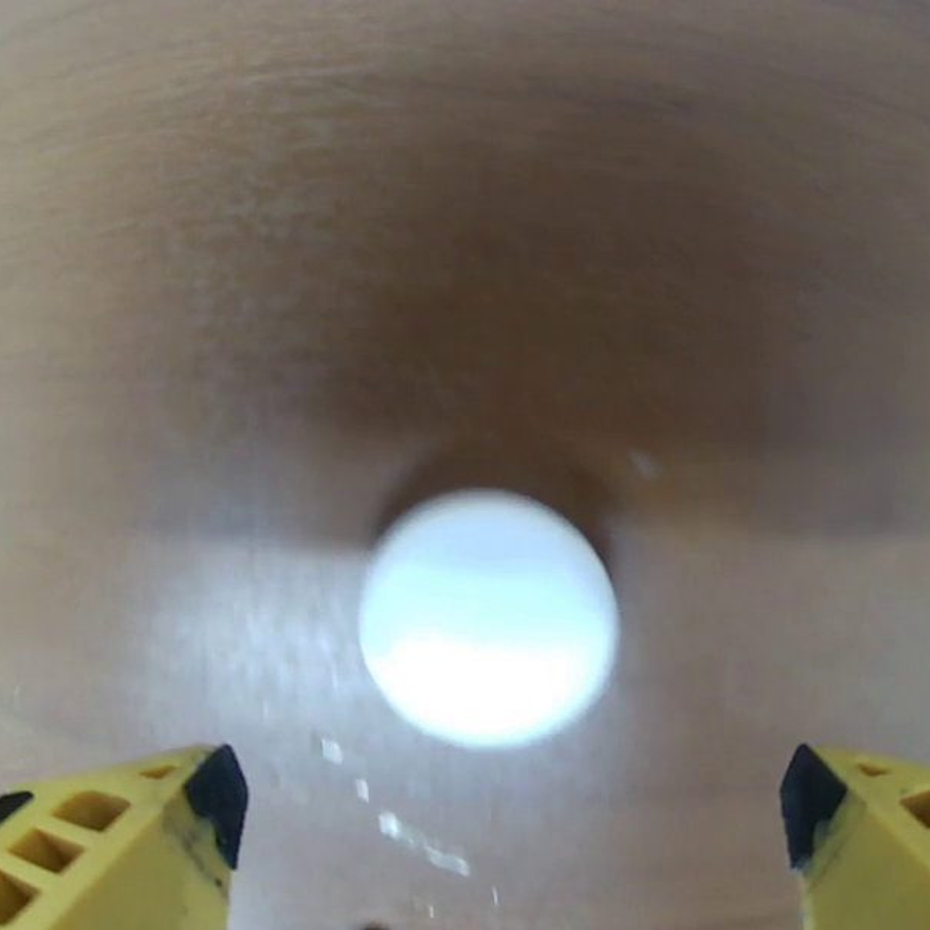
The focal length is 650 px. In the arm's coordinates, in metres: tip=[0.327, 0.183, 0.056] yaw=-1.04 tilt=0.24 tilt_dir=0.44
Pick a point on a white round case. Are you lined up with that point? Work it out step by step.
White round case: at (487, 635)
Where the gripper would land: (535, 694)
Error right in the image ≈ -0.008 m
Error up in the image ≈ 0.014 m
Image right, in the arm's axes = (cos(yaw), sin(yaw)) = (cos(-1.04), sin(-1.04)) = (0.506, -0.862)
Image up, in the arm's axes = (-sin(yaw), cos(yaw)) = (0.862, 0.506)
Move = error right × image right + error up × image up = -0.008 × (0.506, -0.862) + 0.014 × (0.862, 0.506) = (0.008, 0.014) m
New position = tip + move = (0.327, 0.183) + (0.008, 0.014) = (0.335, 0.197) m
Distance to move = √(0.008² + 0.014²) = 0.016 m
Lined up (within 0.02 m)? 0.016 < 0.02, so yes
